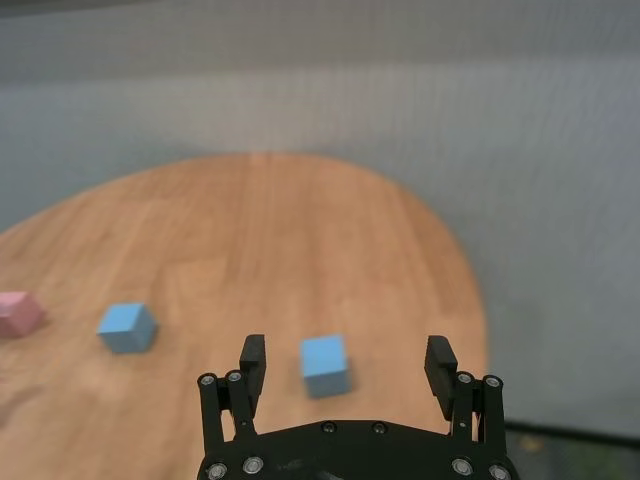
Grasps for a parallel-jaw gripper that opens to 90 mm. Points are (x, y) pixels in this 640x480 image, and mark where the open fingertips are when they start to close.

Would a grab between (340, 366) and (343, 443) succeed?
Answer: No

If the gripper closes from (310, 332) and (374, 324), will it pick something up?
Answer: No

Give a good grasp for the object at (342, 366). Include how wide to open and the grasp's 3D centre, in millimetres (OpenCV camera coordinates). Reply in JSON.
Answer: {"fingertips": [[290, 377], [361, 369]], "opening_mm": 52, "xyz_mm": [4, 97, 291]}

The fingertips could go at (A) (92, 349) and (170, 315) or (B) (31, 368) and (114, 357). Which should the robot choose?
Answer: A

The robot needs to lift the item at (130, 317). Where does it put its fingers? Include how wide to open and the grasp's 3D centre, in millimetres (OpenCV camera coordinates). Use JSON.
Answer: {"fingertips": [[94, 337], [173, 327]], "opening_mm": 72, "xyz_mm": [-164, 79, 345]}

